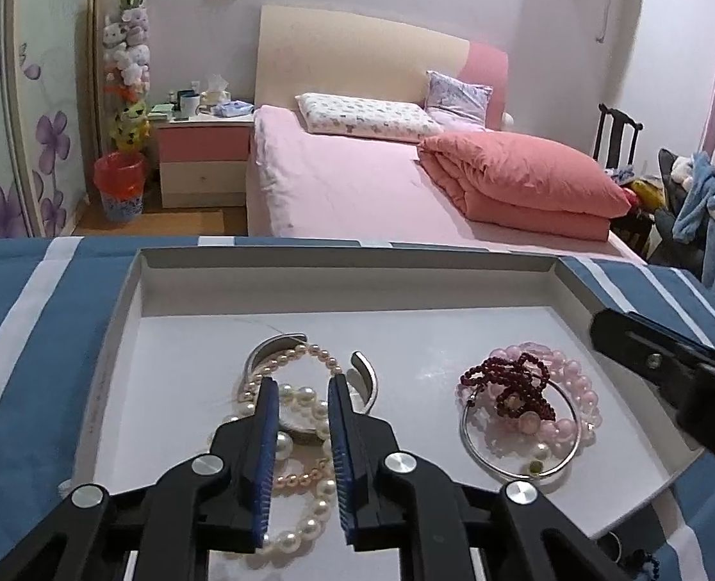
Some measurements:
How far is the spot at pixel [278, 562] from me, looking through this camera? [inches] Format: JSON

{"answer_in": 4.9}

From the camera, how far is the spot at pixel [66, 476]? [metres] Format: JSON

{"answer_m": 0.124}

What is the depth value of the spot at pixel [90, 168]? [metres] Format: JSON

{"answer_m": 1.644}

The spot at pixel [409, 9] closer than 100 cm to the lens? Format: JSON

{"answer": false}

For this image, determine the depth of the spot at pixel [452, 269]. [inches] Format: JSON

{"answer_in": 11.2}

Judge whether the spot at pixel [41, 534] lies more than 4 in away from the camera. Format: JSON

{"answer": false}

